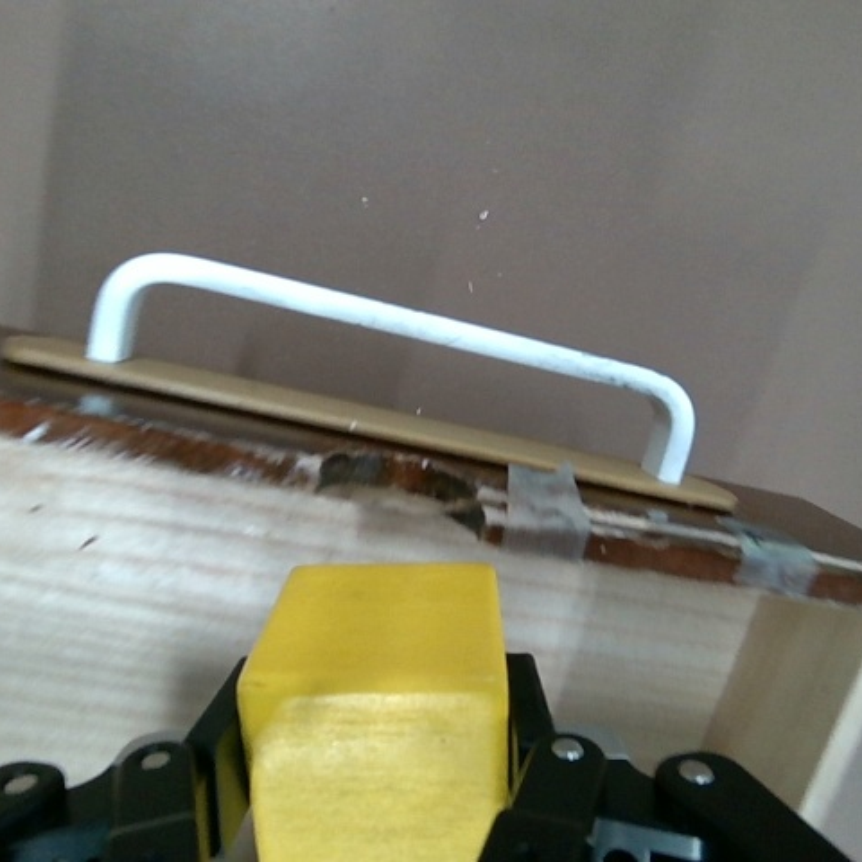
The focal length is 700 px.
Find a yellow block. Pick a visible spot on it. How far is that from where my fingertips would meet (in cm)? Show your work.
Where the fingertips would meet: pixel (384, 686), depth ≈ 16.4 cm
Yellow block: pixel (372, 686), depth ≈ 12.5 cm
Ahead = object depth - fingertip depth = 12.5 - 16.4 = -3.9 cm
Right of the fingertips ≈ 0.0 cm
Down from the fingertips ≈ -1.4 cm
Total distance = sqrt(ahead^2 + right^2 + down^2) = sqrt((-3.9)^2 + 0.0^2 + (-1.4)^2) = 4.1 cm
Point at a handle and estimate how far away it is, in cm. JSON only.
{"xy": [121, 295], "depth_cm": 16.9}
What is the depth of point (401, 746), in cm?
12.6
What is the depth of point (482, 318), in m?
0.332
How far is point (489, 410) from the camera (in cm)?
34.7
